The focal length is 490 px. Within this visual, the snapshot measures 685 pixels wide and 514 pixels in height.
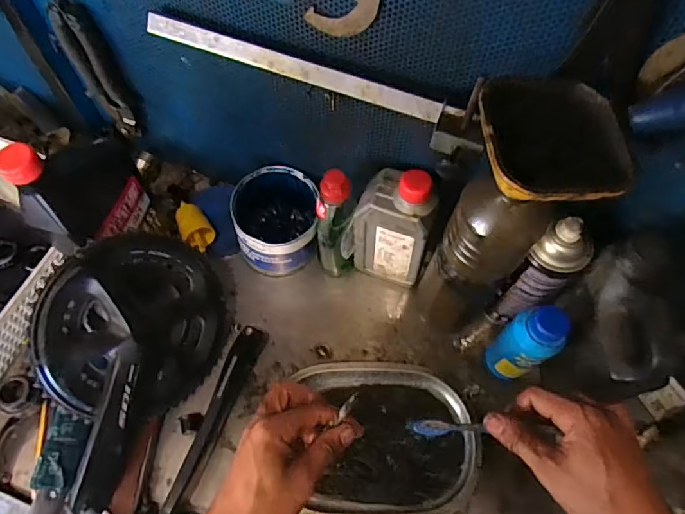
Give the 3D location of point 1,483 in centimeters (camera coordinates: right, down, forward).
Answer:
(-35.3, 23.4, 50.8)

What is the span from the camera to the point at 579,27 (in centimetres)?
31.2

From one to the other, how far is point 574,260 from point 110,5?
0.500 metres

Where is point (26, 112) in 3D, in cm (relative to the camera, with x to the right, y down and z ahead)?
(-43.6, -19.9, 67.8)

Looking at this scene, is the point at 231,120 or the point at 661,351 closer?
the point at 661,351

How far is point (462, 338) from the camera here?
22.98 inches

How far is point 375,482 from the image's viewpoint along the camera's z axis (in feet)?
1.666

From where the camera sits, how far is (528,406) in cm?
42.0

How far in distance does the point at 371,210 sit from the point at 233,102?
0.642ft

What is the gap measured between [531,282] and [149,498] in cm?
44.2

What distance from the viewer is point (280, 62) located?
0.421 m

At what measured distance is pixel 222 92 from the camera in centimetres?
52.4

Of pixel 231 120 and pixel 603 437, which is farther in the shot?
pixel 231 120

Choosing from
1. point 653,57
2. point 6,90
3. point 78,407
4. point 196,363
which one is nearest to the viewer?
point 653,57

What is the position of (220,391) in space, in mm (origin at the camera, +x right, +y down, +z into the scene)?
(-128, 142, 518)

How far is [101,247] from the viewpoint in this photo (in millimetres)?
472

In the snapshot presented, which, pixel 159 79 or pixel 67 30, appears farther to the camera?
pixel 159 79

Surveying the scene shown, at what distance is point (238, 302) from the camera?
0.610 metres

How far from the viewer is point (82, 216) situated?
45.1cm

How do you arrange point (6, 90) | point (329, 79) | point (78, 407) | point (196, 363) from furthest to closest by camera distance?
point (6, 90) > point (196, 363) > point (78, 407) > point (329, 79)

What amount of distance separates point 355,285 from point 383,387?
0.136 m

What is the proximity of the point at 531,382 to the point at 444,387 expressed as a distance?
11.7 cm

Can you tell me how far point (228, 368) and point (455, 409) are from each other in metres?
0.249
